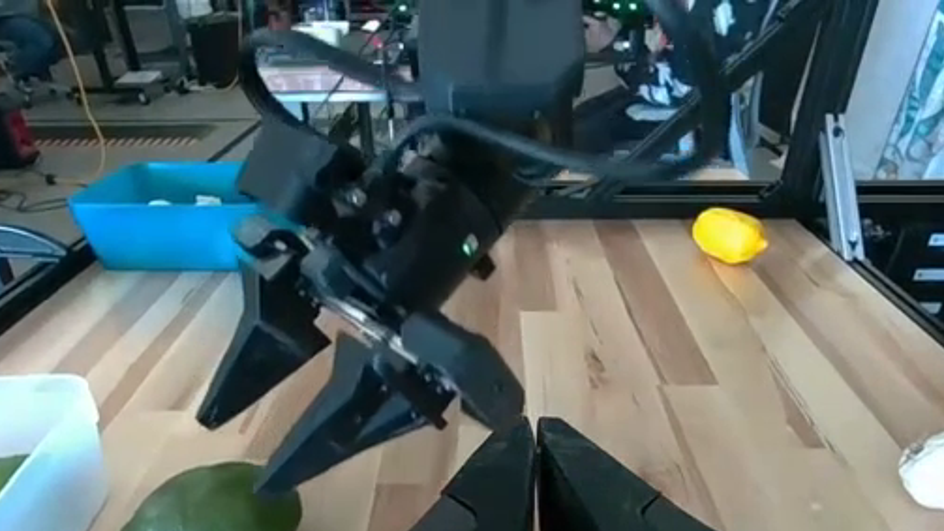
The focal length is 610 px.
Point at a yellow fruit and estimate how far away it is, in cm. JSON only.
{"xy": [730, 237], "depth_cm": 53.9}
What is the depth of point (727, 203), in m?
0.644
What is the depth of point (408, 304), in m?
0.224
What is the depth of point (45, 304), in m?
0.501
